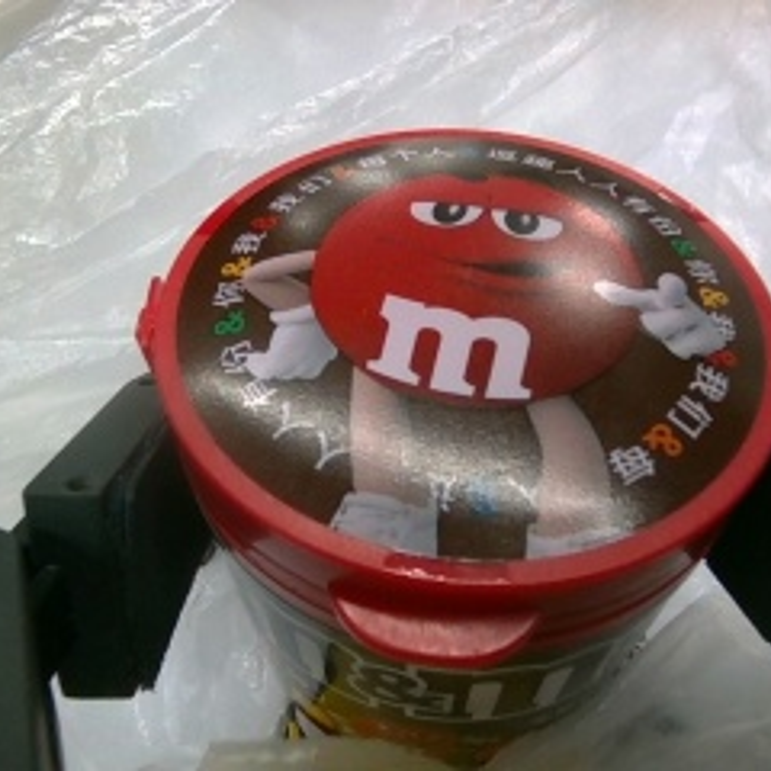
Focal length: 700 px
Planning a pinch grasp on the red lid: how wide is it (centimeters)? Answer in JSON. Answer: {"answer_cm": 6.5}
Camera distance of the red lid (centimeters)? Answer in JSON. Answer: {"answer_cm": 7.0}
